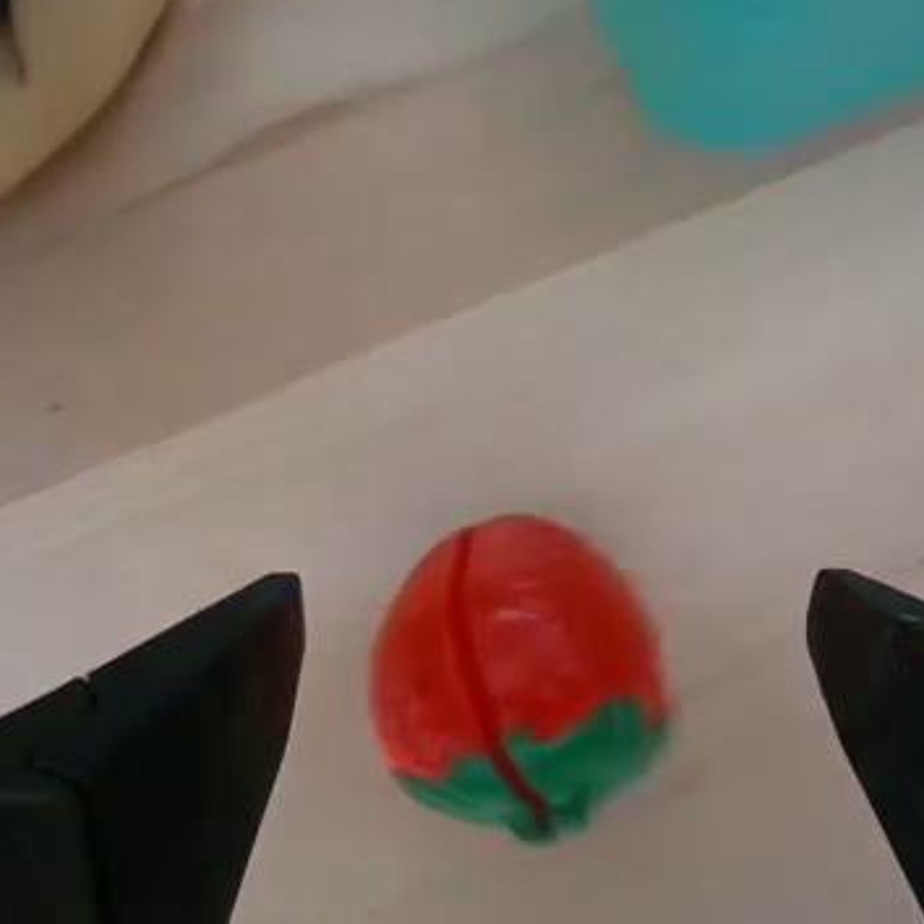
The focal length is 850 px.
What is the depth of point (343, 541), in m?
0.159
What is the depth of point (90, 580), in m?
0.161
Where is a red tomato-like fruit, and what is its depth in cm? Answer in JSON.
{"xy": [515, 677], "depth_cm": 11.7}
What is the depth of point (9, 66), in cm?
15.3
